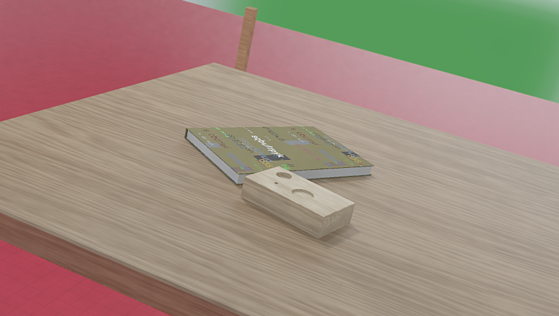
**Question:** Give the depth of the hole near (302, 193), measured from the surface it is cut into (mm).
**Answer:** 3 millimetres.

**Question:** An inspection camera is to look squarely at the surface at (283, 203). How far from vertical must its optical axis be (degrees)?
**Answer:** 90°.

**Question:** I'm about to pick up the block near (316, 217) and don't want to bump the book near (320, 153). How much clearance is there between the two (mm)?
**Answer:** 6 millimetres.

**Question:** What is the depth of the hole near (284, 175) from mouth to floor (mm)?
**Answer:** 5 millimetres.

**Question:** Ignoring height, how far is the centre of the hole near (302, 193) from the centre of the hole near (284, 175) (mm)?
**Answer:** 44 millimetres.

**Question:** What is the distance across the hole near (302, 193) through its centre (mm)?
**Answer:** 23 millimetres.

